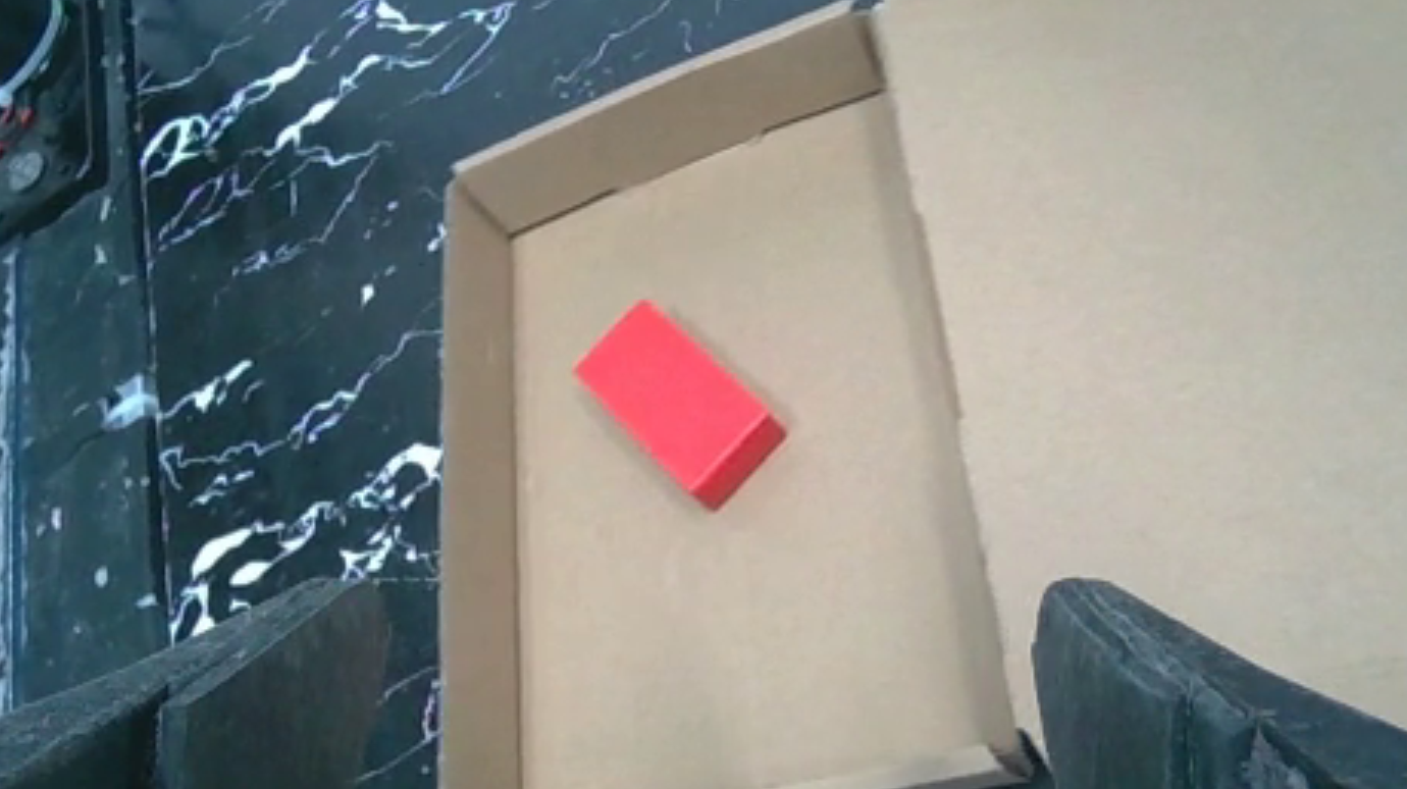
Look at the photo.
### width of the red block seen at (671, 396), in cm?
2.9 centimeters

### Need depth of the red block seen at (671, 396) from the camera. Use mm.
317 millimeters

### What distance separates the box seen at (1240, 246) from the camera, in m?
0.260 meters

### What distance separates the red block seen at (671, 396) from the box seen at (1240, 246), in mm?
143 millimeters

